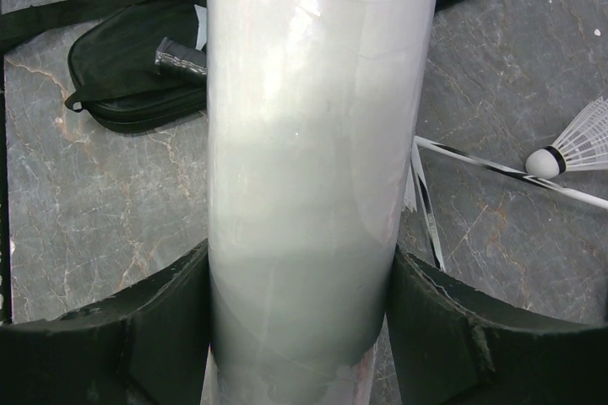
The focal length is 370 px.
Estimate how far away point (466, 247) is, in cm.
30.9
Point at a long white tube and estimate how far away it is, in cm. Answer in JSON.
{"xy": [317, 62], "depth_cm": 8.3}
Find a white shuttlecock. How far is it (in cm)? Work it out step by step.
Position in the image: (603, 143)
Opposite edges: (583, 110), (592, 170)
Span in the image = sqrt((592 - 583)^2 + (170 - 110)^2) = 61 px
Actual span: about 5.1 cm
Depth = focal length * actual span / span in the image = 370 * 5.1 / 61 = 30.9 cm
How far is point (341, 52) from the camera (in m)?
0.083
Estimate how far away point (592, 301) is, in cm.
30.8
